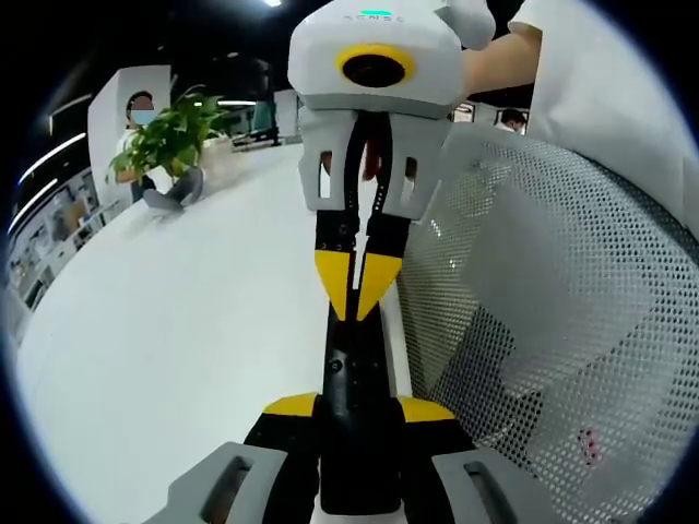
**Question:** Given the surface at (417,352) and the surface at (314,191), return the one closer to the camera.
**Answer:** The surface at (314,191)

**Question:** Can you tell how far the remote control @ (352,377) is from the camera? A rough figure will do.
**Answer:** 11 cm

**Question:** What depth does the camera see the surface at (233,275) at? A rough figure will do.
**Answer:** 22 cm

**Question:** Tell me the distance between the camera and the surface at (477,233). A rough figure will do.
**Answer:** 17 cm

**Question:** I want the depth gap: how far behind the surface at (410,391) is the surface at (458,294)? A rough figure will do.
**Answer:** 5 cm

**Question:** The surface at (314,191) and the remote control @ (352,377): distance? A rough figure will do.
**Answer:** 10 cm

